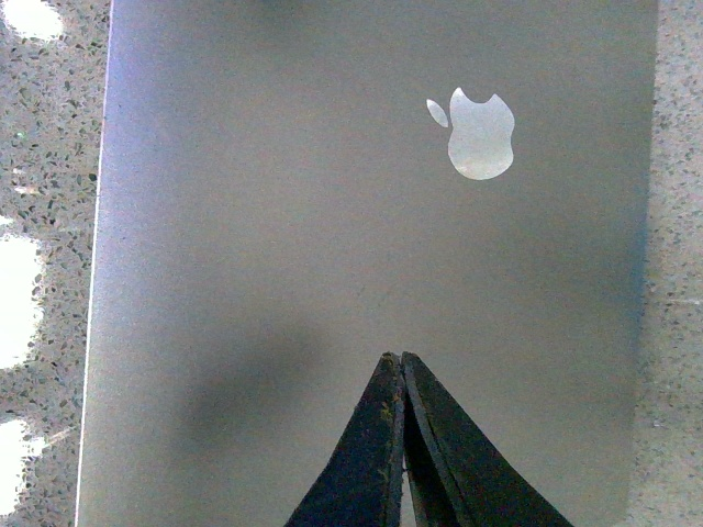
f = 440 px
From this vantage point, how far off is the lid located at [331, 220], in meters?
It's 0.157 meters away.
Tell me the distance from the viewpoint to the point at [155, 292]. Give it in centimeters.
About 14.9 centimeters from the camera.
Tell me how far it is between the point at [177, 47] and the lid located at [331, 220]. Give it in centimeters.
8.0 centimeters or so.
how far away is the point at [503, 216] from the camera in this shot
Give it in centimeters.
It's roughly 18.2 centimeters from the lens.
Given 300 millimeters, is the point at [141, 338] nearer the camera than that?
Yes
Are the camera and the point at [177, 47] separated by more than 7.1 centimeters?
Yes
